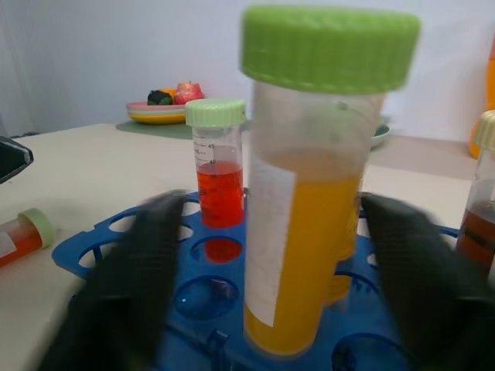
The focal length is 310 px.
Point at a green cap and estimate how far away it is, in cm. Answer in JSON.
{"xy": [319, 49], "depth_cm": 4.9}
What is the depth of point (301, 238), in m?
0.078
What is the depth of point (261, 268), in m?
0.089
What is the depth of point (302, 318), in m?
0.095
